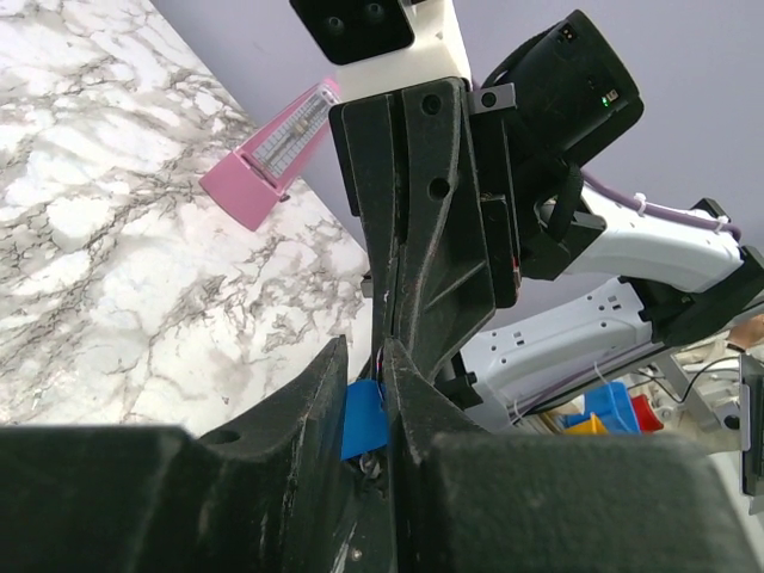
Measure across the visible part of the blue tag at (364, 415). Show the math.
Real size ≈ 2.2 cm
Edges: (364, 380), (364, 453)
Size in the image = 453 - 380 = 73 px
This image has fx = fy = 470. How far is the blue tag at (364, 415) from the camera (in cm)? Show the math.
Distance = focal length * real size / size in the image = 470 * 2.2 / 73 = 14.2 cm
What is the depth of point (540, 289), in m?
0.809
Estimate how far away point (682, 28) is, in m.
0.599
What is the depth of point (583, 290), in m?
0.788
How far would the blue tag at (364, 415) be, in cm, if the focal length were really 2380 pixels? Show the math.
Distance = focal length * real size / size in the image = 2380 * 2.2 / 73 = 71.7 cm
